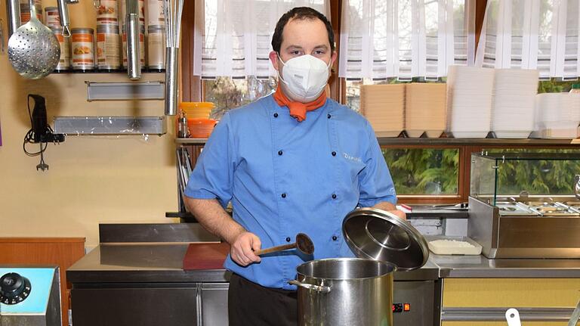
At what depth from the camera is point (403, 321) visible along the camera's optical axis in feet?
7.57

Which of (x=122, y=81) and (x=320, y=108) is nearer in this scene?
(x=320, y=108)

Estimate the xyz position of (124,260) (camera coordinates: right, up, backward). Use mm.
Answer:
(-685, -402, -2395)

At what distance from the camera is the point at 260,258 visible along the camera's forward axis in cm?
158

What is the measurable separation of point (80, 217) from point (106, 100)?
0.57m

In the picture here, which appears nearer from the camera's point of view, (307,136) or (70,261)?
(307,136)

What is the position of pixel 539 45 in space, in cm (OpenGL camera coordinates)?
(120, 57, -280)

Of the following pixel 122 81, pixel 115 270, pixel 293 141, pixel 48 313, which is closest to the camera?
pixel 48 313

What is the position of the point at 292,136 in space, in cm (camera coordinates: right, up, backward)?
(1, 7, -162)

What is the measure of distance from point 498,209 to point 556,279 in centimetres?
35

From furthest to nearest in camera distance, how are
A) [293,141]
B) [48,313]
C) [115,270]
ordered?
[115,270] → [293,141] → [48,313]

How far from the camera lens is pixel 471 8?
9.18ft

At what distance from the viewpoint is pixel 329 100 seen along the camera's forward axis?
172 centimetres

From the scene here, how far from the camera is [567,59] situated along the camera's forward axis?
9.23 feet

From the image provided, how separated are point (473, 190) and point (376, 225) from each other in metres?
1.51

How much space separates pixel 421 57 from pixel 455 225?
836mm

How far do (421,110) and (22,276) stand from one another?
2.02 meters

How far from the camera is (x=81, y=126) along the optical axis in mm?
2619

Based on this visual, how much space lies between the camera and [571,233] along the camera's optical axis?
95.7 inches

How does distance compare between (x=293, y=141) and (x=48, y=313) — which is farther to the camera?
(x=293, y=141)

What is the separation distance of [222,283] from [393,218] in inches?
46.3

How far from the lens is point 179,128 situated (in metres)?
2.72

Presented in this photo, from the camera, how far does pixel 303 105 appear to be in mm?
1641
